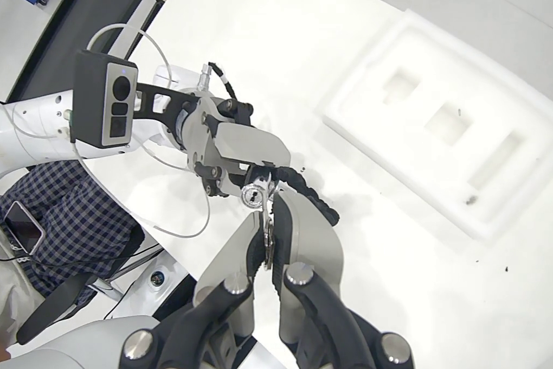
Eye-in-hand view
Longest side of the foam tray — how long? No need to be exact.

32 cm.

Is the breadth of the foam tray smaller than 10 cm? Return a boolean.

False

